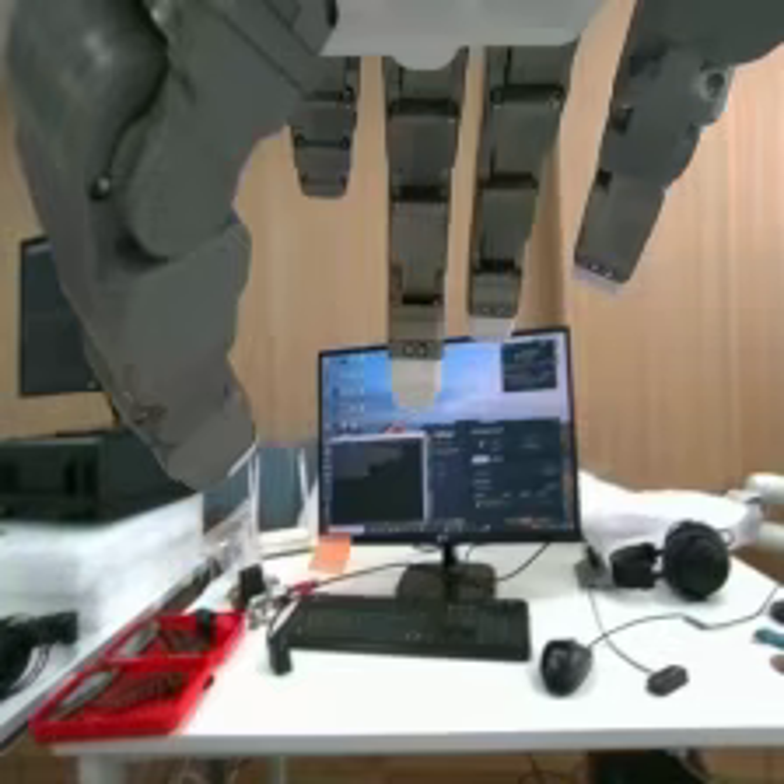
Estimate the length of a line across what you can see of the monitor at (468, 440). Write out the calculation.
Physical span ≈ 52.8 cm
Edges: (320, 449), (571, 435)
Span in pixels = √((571 - 320)² + (449 - 435)²) = 251 px
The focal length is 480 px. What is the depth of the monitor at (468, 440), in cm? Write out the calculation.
Depth = focal length × physical span / span in pixels = 480 × 52.8 / 251 = 101.0 cm
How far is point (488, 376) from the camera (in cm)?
99.5
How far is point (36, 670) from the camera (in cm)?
80.2
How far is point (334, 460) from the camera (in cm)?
105.4
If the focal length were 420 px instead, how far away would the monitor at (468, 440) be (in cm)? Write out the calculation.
Depth = focal length × physical span / span in pixels = 420 × 52.8 / 251 = 88.4 cm
